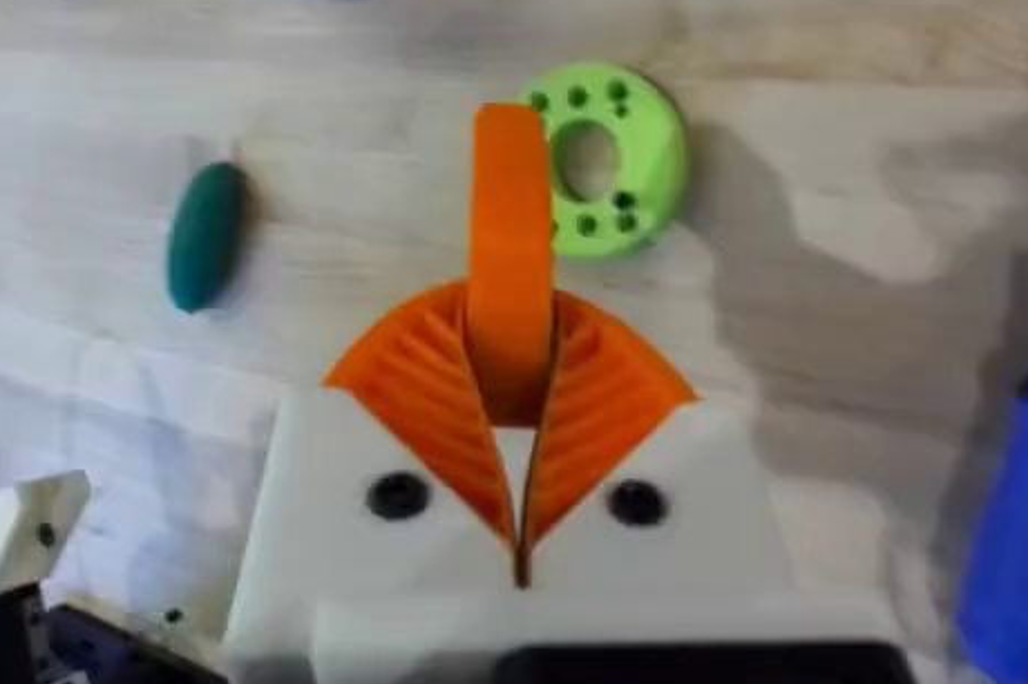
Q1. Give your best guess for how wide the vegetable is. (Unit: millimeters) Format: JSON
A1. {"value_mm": 44}

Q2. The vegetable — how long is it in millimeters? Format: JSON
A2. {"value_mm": 92}

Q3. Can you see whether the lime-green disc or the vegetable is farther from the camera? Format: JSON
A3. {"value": "vegetable"}

